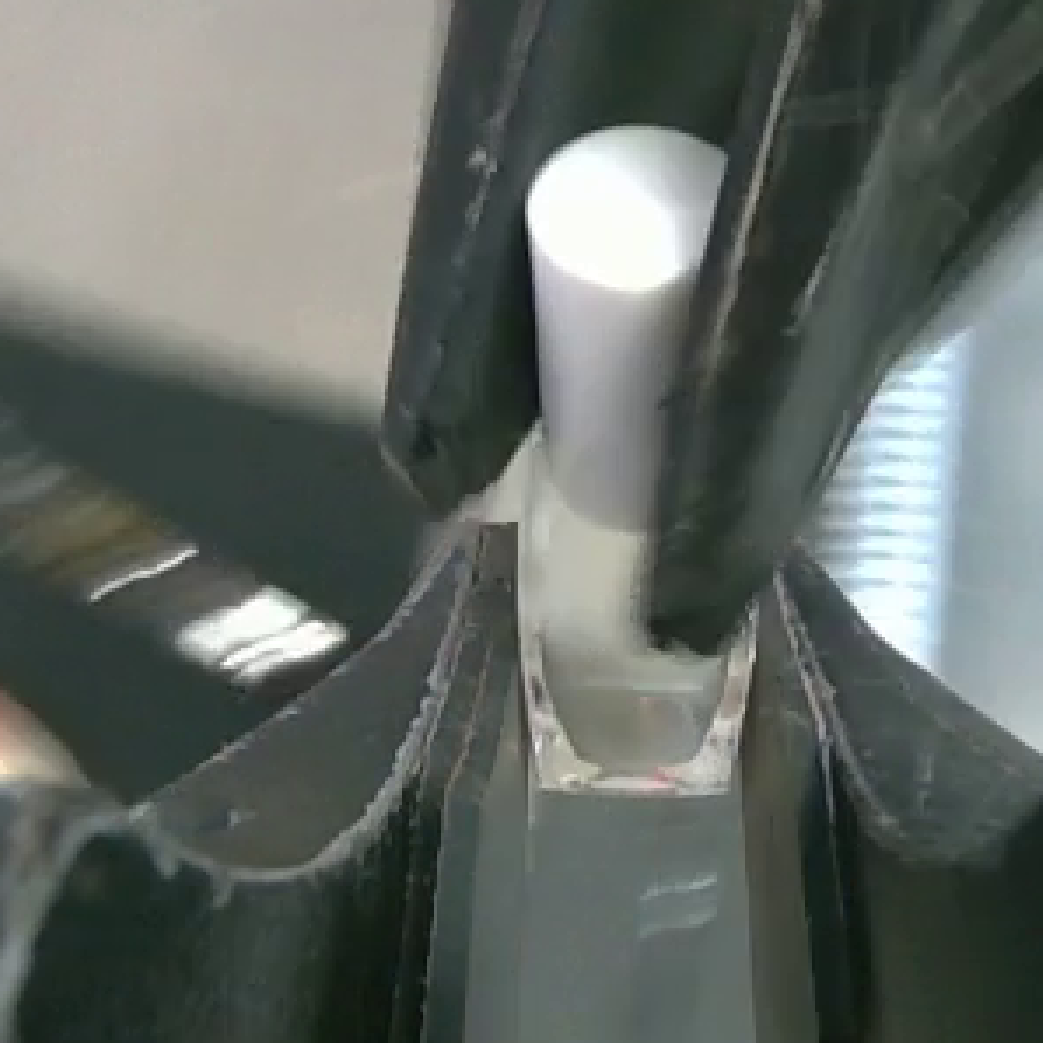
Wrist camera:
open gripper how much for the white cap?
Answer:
1 cm
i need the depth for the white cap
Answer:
10 cm
